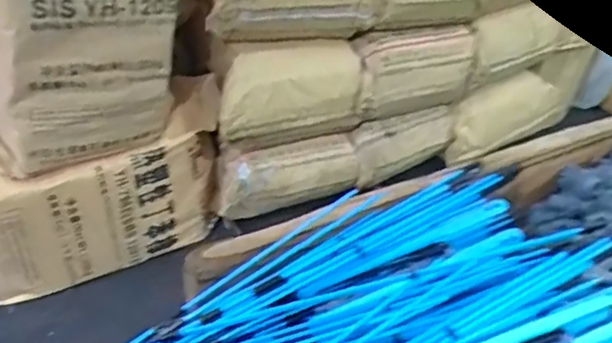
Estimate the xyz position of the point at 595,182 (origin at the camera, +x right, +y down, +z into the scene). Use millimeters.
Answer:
(247, 10, 486)

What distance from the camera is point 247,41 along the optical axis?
1.384 m

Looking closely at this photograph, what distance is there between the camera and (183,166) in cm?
151.4

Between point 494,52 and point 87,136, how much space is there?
1.238 metres

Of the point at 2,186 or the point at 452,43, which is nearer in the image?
the point at 2,186

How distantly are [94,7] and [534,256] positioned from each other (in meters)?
0.950

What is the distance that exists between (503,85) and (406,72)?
46.4 cm

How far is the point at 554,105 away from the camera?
2.329 meters

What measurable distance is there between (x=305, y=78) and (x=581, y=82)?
132.5 cm

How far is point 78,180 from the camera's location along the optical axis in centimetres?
140.6

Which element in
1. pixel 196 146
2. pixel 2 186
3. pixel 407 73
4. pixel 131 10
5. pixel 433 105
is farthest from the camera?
pixel 433 105

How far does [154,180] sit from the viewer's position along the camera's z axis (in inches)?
58.52

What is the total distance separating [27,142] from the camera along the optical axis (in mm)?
1213

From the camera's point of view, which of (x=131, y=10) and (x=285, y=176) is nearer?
(x=131, y=10)

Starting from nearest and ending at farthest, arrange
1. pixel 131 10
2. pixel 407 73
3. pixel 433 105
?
pixel 131 10 < pixel 407 73 < pixel 433 105

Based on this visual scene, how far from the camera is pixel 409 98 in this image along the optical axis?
1.753 meters

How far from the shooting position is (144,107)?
53.59 inches

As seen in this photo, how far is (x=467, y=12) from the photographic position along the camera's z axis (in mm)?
1670

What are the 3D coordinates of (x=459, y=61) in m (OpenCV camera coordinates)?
(0.479, -0.344, 1.773)

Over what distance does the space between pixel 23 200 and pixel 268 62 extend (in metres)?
0.682

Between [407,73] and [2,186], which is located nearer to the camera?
[2,186]

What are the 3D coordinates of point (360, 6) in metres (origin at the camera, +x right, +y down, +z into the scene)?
(0.140, -0.423, 1.456)

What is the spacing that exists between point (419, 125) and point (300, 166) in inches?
17.58
